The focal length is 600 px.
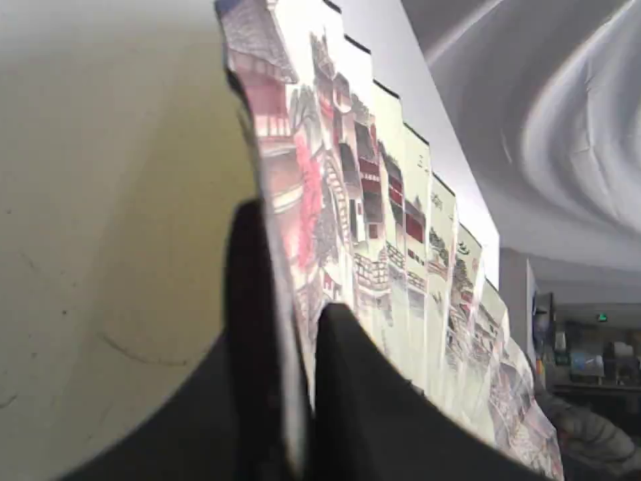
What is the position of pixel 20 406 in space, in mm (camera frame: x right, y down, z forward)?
(-92, 51, 184)

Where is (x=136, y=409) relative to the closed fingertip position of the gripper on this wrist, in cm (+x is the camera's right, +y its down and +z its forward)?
(-6.3, 4.1, 10.6)

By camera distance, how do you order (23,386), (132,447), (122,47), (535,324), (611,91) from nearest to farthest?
(132,447) < (23,386) < (122,47) < (611,91) < (535,324)

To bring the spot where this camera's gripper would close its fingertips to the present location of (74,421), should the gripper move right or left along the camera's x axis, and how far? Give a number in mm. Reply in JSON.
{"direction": "left", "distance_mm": 76}

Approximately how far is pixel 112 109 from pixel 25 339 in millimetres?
90

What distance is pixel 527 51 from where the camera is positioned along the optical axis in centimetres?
157.5

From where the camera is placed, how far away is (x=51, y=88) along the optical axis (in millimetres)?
198

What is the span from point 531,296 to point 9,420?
2620 millimetres

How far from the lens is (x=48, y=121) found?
19.7 cm

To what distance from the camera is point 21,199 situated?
0.612 ft

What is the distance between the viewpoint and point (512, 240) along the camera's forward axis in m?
2.410

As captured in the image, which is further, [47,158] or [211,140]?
[211,140]

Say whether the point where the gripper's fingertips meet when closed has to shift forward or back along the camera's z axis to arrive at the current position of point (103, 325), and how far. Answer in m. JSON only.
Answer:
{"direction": "forward", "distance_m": 0.094}

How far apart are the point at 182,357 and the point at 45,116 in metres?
0.114

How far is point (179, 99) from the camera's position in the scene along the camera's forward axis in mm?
262

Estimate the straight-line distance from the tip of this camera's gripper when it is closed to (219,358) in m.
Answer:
0.031

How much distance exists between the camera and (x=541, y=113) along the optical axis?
5.918 ft

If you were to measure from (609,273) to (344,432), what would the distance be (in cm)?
294.3

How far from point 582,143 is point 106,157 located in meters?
1.954

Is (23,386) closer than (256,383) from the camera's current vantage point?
No

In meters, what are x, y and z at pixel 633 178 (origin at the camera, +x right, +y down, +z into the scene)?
(1.050, -0.211, 2.109)

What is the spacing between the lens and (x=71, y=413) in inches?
7.94

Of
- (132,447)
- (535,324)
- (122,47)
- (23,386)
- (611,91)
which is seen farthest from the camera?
(535,324)

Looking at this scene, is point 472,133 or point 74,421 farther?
point 472,133

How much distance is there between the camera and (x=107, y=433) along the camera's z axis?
8.45 inches

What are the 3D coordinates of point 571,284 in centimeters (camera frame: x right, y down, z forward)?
(112.5, 19.5, 282.6)

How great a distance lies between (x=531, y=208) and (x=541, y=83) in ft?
2.165
